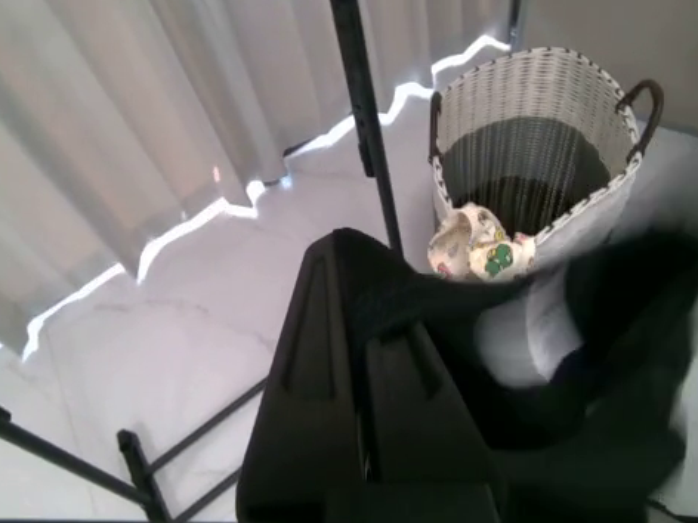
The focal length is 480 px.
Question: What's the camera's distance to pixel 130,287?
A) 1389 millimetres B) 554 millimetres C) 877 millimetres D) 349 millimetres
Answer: A

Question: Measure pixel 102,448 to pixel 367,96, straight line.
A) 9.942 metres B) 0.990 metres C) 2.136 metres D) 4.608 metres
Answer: B

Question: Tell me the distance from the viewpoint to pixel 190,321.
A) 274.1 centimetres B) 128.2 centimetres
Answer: B

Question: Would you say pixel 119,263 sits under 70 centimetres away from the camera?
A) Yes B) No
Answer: B

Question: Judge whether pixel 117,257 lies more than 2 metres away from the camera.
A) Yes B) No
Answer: B

